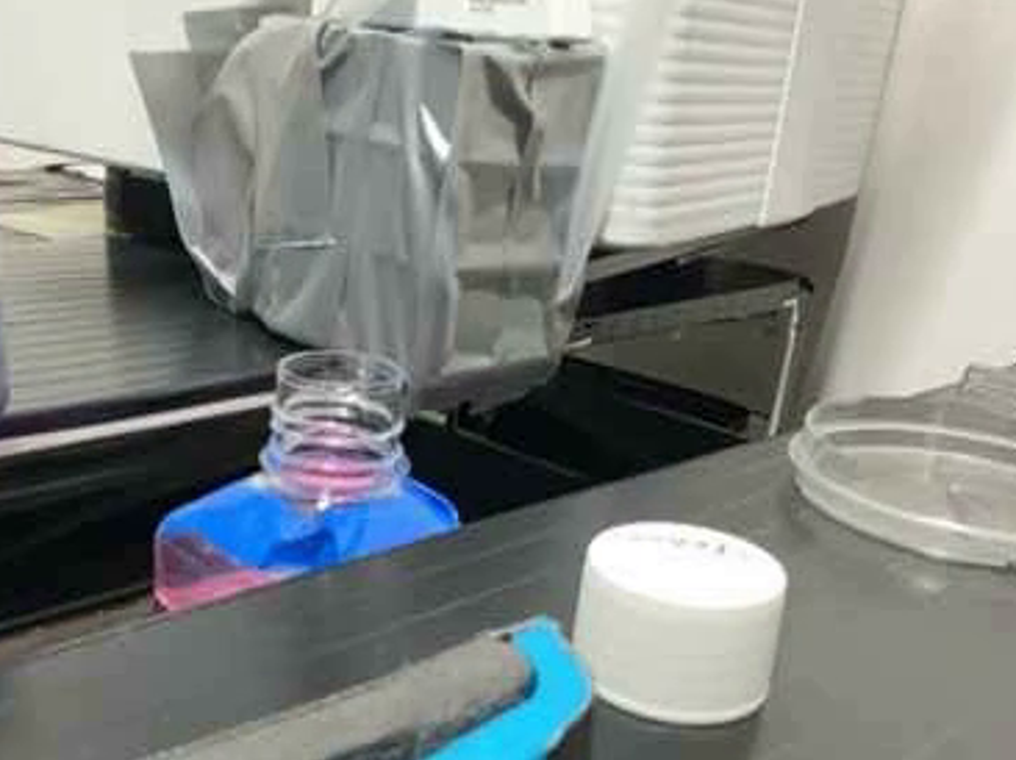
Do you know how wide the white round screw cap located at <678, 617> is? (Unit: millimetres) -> Approx. 39 mm.
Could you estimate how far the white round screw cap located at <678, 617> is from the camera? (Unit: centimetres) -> Approx. 22.4 cm.
